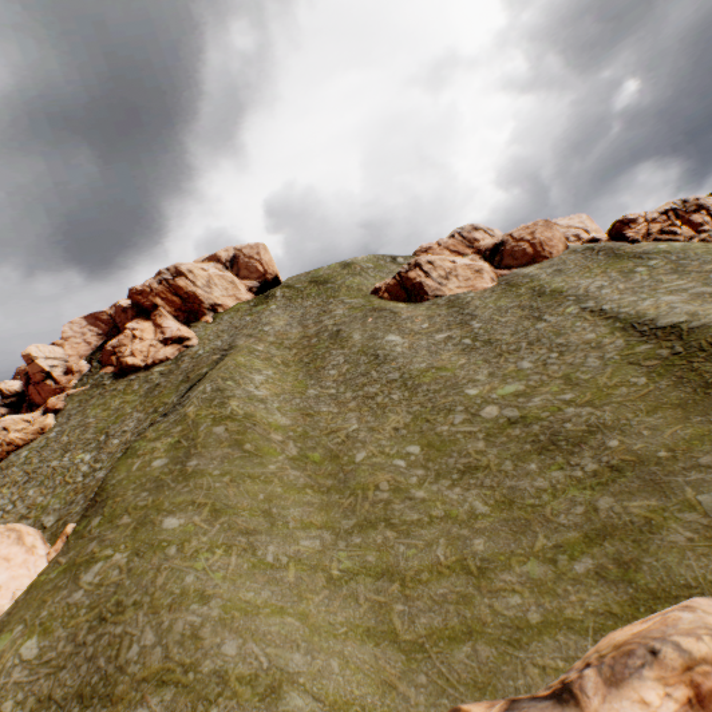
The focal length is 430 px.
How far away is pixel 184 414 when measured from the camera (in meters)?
33.9

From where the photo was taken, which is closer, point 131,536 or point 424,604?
point 424,604

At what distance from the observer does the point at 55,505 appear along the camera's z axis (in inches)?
1493

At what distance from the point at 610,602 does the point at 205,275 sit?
7268 cm

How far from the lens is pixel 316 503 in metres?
23.8

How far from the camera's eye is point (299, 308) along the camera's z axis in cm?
6602

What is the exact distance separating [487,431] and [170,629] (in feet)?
63.7

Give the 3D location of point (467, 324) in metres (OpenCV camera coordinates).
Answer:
(11.19, -3.07, 43.43)

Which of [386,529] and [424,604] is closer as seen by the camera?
[424,604]

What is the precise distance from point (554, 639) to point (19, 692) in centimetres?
1938

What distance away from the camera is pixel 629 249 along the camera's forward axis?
1768 inches

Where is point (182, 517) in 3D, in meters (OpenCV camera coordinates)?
(-9.26, 8.63, 22.32)

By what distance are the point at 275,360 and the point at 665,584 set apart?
38.4 metres

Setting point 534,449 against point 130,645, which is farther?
point 534,449

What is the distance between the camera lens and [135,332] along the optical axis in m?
65.7

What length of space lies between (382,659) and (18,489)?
147ft

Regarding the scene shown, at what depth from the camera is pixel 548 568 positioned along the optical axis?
16.5 m

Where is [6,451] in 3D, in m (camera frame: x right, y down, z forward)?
(-40.93, 11.25, 48.84)

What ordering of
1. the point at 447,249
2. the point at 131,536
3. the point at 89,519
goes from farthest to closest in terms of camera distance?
the point at 447,249 > the point at 89,519 > the point at 131,536

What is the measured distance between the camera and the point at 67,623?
1737 centimetres

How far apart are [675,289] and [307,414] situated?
30.0 meters

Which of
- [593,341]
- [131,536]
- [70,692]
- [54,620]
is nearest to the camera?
[70,692]

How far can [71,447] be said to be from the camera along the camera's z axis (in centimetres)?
4672
